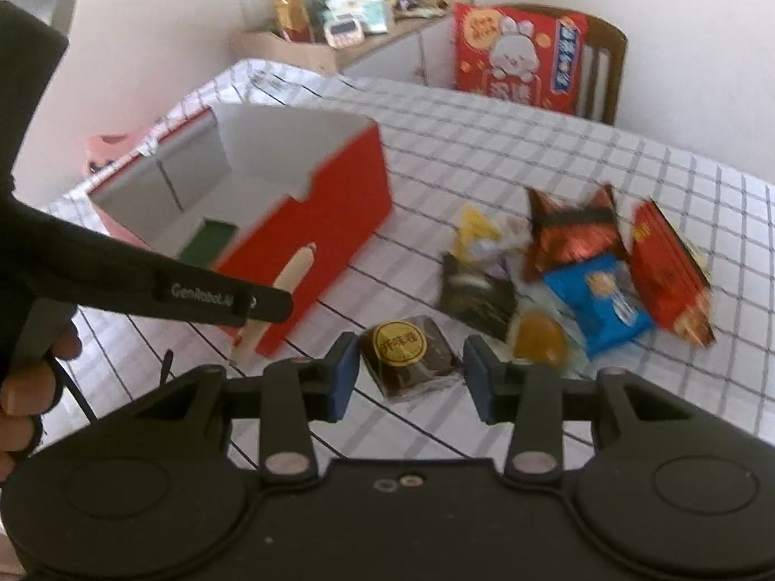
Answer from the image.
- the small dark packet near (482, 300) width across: 40mm.
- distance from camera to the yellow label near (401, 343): 134mm.
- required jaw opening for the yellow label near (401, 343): 18mm.
